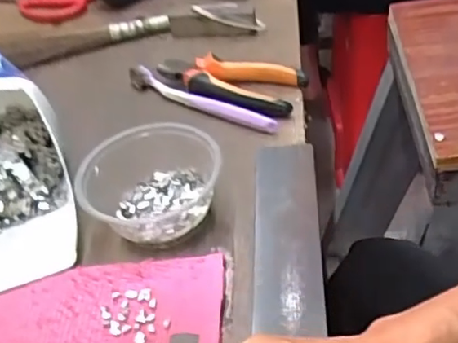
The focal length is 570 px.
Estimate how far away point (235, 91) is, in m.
0.55
